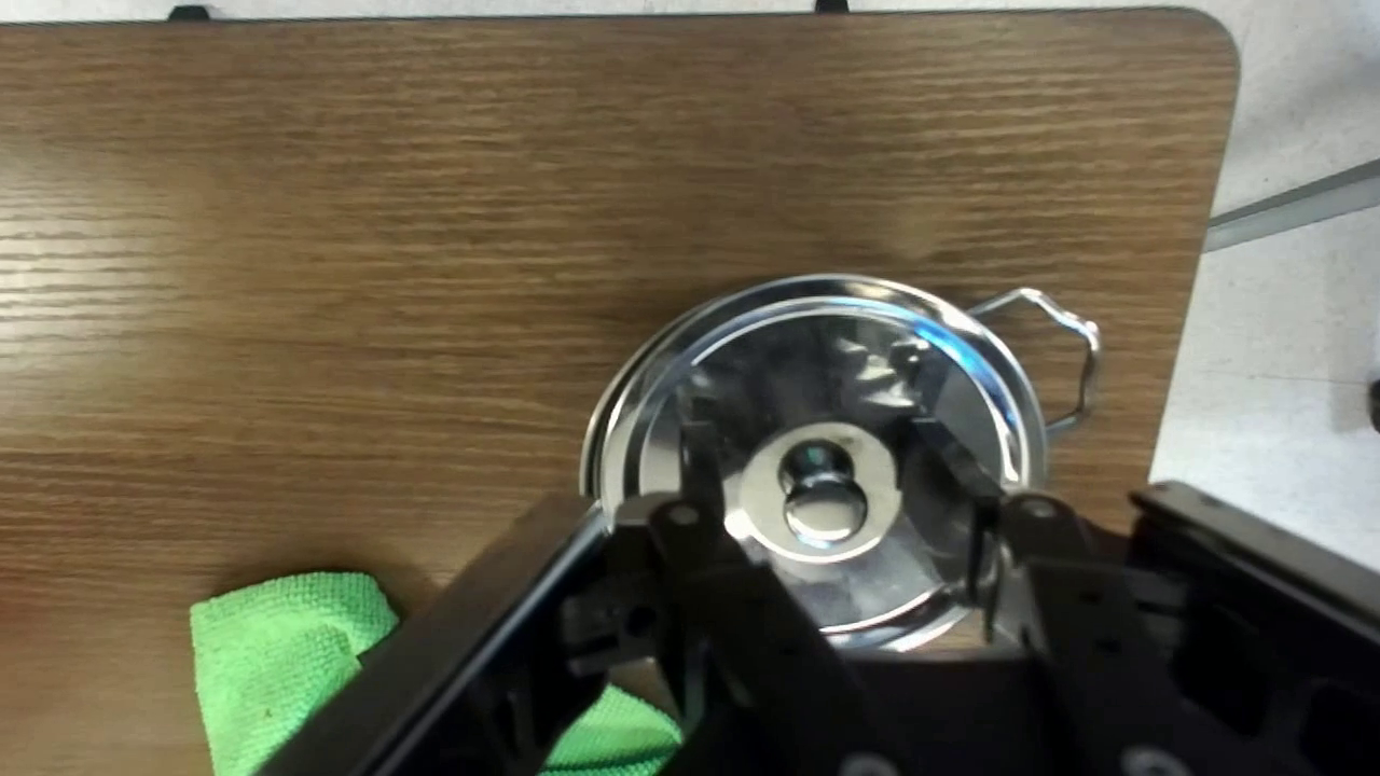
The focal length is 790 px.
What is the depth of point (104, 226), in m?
0.194
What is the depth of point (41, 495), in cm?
22.3
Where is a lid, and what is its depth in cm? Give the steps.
Location: (788, 378)
Endpoints: (657, 337), (965, 514)
Apparent size = sqrt((965 - 657)**2 + (514 - 337)**2) = 355 px
Real size ~ 7.1 cm
Distance from the camera = focal length * real size / apparent size = 790 * 7.1 / 355 = 15.8 cm
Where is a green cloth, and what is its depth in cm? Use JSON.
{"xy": [285, 632], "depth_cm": 22.3}
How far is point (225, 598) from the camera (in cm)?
22.2
